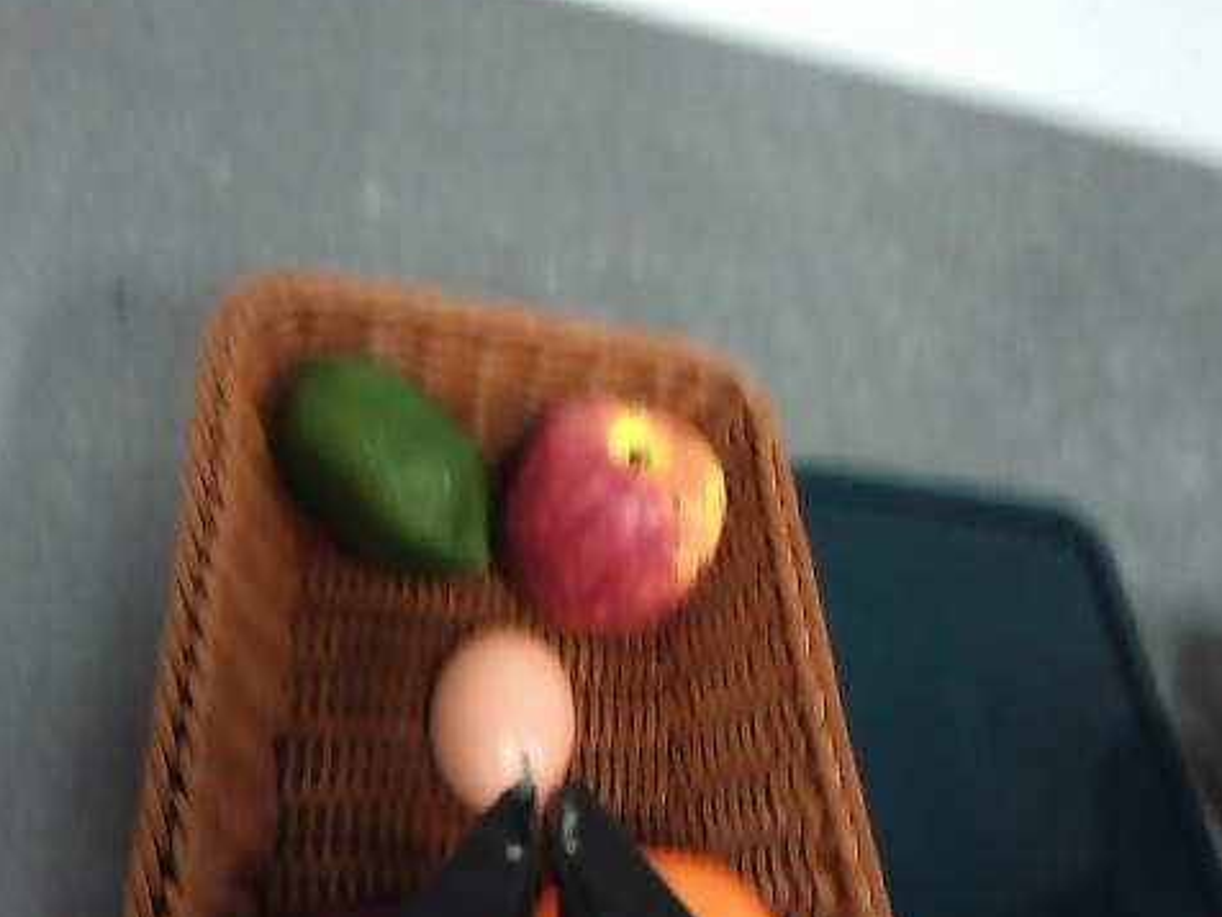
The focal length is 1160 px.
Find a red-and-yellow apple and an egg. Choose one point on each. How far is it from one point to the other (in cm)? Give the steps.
Red-and-yellow apple: pixel (617, 502), depth ≈ 35.4 cm
Egg: pixel (504, 702), depth ≈ 33.9 cm
Difference in the image plane ≈ 6.8 cm
Depth difference = 35.4 - 33.9 = 1.5 cm
Distance = √(difference in the image plane² + depth difference²) = √(6.8² + 1.5²) = 7.0 cm
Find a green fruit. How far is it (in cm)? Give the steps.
Position in the image: (373, 453)
Opposite edges: (292, 377), (481, 566)
Apparent size = √((481 - 292)² + (566 - 377)²) = 267 px
Actual size ≈ 8.4 cm
Depth = focal length · actual size / apparent size = 1160 · 8.4 / 267 = 36.5 cm
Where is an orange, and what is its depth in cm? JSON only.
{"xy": [714, 895], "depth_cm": 30.6}
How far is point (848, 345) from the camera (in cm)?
55.4
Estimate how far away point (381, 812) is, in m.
0.351
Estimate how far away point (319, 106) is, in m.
0.531
